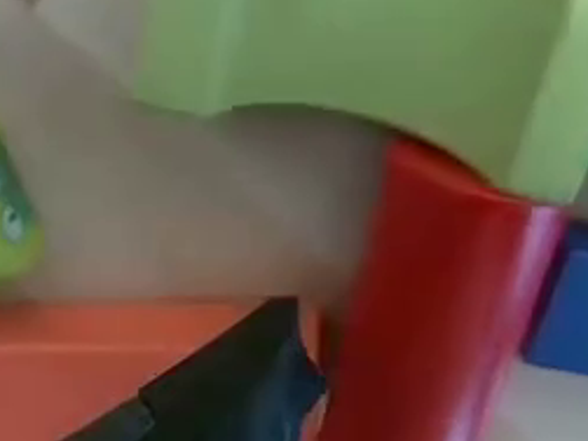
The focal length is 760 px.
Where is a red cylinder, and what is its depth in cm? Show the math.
Position in the image: (436, 322)
Edge pixels: (347, 305), (506, 368)
Size in pixels = sqrt((506 - 347)^2 + (368 - 305)^2) = 171 px
Actual size ≈ 2.8 cm
Distance from the camera = focal length * actual size / size in pixels = 760 * 2.8 / 171 = 12.4 cm
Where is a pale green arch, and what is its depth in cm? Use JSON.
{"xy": [371, 22], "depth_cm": 10.0}
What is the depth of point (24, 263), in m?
0.124
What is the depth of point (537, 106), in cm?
9.7
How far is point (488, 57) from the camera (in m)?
0.099
